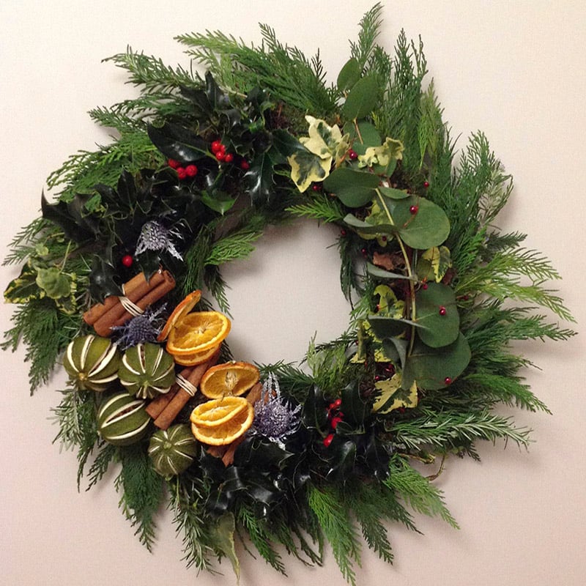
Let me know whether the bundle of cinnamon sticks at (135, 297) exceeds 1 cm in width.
yes

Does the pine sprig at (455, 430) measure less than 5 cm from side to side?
yes

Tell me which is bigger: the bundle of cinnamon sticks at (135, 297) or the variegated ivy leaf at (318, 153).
the bundle of cinnamon sticks

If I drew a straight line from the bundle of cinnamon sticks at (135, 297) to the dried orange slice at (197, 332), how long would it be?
6.7 cm

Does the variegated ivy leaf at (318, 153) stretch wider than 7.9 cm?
no

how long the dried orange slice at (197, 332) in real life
6.1 cm

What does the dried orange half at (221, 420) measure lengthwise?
5.9 cm

